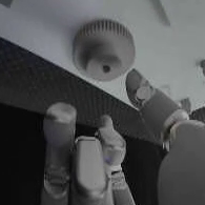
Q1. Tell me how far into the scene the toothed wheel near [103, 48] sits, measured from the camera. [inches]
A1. Maybe 4.9 inches.

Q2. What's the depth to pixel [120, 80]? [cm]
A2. That's 19.2 centimeters.

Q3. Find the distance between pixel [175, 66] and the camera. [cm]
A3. Estimated at 16.8 centimeters.

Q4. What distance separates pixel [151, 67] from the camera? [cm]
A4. Maybe 17.2 centimeters.

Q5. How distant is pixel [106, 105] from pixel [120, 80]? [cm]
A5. 7.3 centimeters or so.

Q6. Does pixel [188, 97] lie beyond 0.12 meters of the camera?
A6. yes

